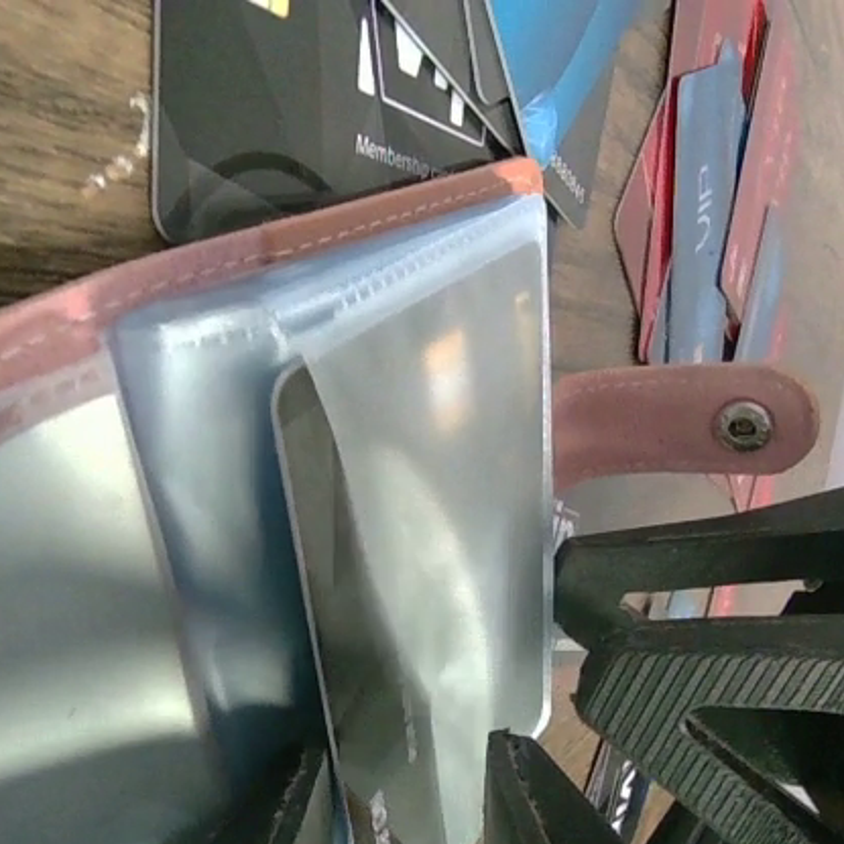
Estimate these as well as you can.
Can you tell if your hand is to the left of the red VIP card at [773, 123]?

Yes

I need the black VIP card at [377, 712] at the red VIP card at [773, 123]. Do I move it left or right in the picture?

right

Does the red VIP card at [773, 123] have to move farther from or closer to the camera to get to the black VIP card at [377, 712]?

closer

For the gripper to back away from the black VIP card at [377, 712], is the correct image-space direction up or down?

down

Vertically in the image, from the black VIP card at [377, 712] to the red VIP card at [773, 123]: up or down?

up

